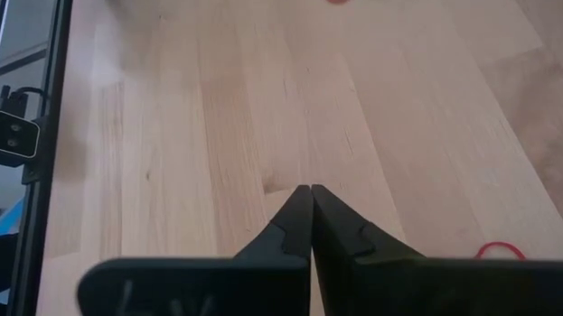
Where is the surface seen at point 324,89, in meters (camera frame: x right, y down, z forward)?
(0.038, -0.060, 0.256)

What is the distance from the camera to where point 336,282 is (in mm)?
74

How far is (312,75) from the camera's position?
0.866ft

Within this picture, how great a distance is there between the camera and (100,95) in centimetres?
33.1

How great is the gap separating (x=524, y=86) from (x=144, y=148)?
0.325 metres

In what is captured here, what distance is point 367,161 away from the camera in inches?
8.89

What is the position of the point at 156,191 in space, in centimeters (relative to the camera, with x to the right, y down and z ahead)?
(-11.4, 3.1, 26.8)

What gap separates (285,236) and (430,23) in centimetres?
26.0

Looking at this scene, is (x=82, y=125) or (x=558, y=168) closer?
(x=558, y=168)

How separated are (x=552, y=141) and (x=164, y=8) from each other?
39.7 cm

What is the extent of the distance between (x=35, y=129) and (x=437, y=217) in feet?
1.308

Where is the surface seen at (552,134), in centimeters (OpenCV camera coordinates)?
(18.4, -1.6, 19.8)

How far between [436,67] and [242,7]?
206 mm

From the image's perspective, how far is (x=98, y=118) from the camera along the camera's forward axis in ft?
1.050

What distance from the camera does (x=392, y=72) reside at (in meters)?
0.244

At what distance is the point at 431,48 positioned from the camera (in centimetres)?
24.2

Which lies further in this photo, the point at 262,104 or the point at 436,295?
the point at 262,104

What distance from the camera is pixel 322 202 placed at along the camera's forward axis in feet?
0.292

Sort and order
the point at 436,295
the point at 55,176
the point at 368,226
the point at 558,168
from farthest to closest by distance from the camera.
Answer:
the point at 55,176
the point at 558,168
the point at 368,226
the point at 436,295

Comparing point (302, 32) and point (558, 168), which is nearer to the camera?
point (558, 168)

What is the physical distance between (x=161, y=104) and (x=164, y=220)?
0.399 feet

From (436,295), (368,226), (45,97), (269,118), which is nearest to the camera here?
(436,295)

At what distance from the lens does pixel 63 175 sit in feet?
1.004
